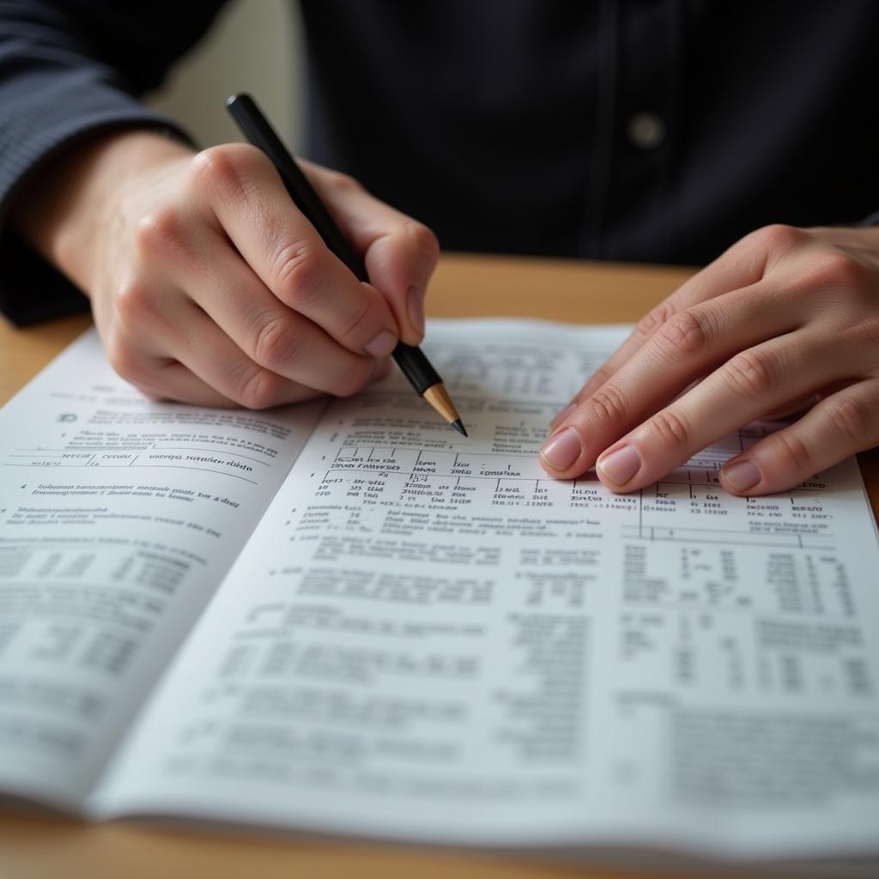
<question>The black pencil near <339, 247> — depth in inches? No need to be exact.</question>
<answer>It's about 18 in away.</answer>
